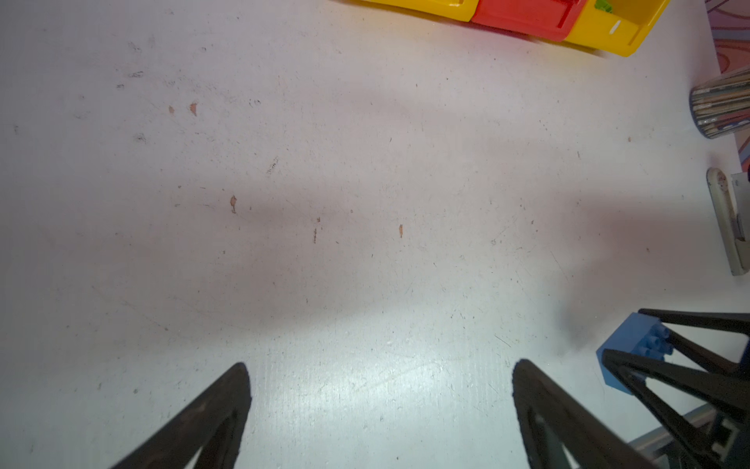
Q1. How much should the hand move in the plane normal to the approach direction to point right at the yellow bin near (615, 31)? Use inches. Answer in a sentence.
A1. The in-plane displacement from the gripper axis to the yellow bin near (615, 31) amounts to 10.4 inches right and 5.5 inches up.

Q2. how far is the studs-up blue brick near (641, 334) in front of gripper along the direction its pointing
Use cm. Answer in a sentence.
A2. Along where the gripper points, the separation between its tips and the studs-up blue brick near (641, 334) is 10.1 centimeters.

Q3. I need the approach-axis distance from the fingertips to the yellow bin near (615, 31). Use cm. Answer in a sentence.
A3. Measured along the approach axis, the fingertips are short of the yellow bin near (615, 31) by 28.6 centimeters.

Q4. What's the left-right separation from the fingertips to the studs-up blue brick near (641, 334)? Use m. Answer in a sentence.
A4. The sideways correction needed to align the end effector with the studs-up blue brick near (641, 334) is 0.230 meters right.

